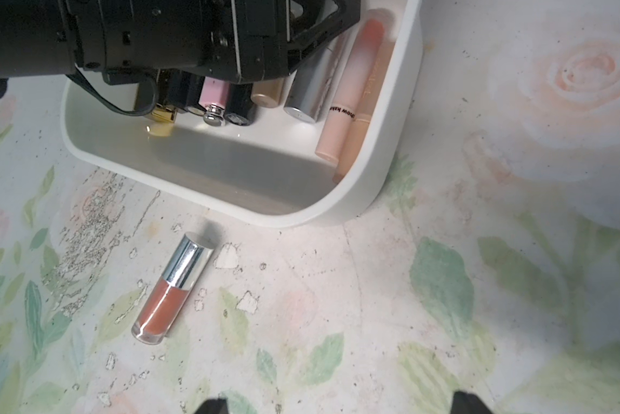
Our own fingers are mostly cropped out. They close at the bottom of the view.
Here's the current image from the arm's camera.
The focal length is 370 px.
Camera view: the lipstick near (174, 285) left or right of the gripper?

Left.

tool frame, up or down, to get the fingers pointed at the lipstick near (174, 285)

Down.

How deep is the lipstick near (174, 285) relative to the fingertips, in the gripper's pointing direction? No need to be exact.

Roughly 14 centimeters.

